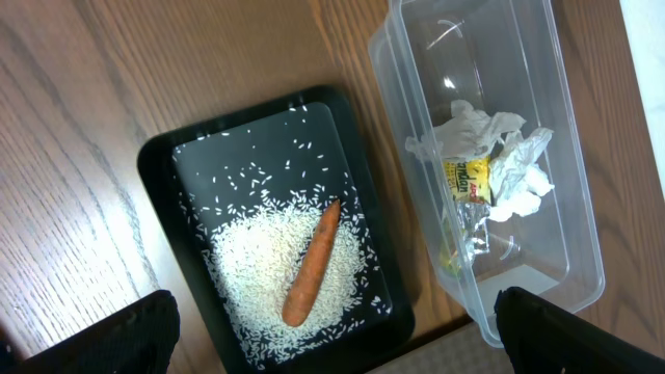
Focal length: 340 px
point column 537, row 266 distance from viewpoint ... 0.378 m.
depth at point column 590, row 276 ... 0.322 m.
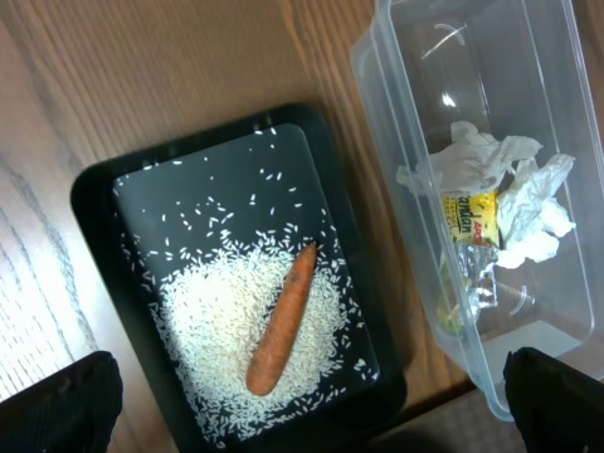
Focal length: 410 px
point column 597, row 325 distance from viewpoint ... 0.335 m.
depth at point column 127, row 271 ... 0.324 m.
